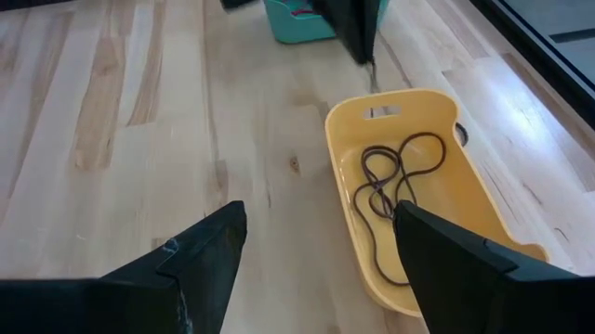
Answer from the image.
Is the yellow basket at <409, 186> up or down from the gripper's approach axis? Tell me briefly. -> Move the gripper down.
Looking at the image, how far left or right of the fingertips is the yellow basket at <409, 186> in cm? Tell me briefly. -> Something like 8.2 cm to the right.
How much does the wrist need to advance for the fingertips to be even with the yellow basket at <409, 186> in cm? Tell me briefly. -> 13.0 cm forward.
